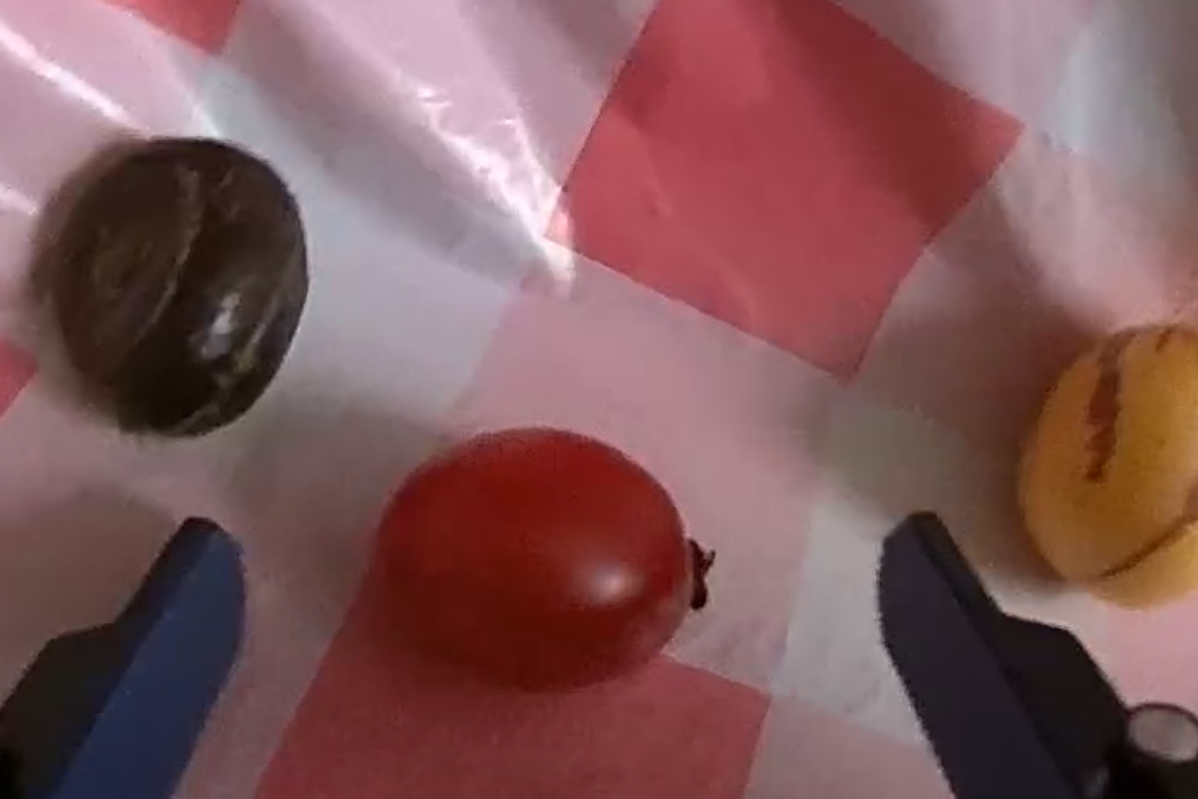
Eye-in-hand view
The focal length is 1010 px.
To get the dark brown fruit at (173, 315) to the position of the yellow streaked fruit at (1149, 484), move it in camera terms 5.2 in right, 1.0 in down and 0.3 in forward.
direction to move the yellow streaked fruit at (1149, 484) to reach the red tomato-like fruit at (534, 561), left or right: left
Along the image's vertical axis, the red tomato-like fruit at (534, 561) is displaced from the dark brown fruit at (173, 315) in this direction: down.
